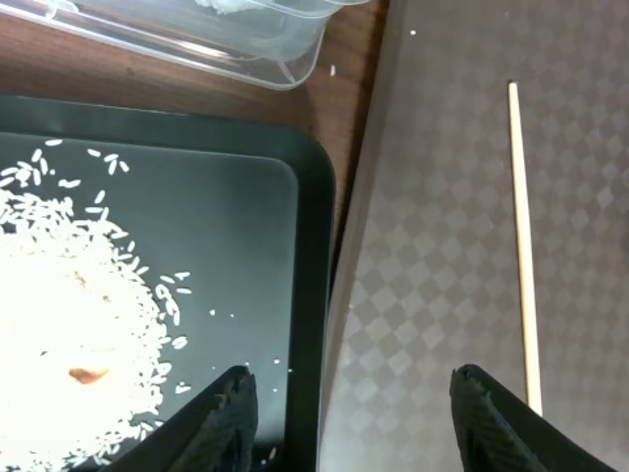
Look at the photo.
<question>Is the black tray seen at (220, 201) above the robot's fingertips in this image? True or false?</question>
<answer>True</answer>
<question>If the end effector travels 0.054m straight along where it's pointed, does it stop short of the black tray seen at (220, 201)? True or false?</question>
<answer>True</answer>
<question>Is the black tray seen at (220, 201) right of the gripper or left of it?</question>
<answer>Left</answer>
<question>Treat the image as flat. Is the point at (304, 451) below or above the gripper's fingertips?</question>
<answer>Below</answer>
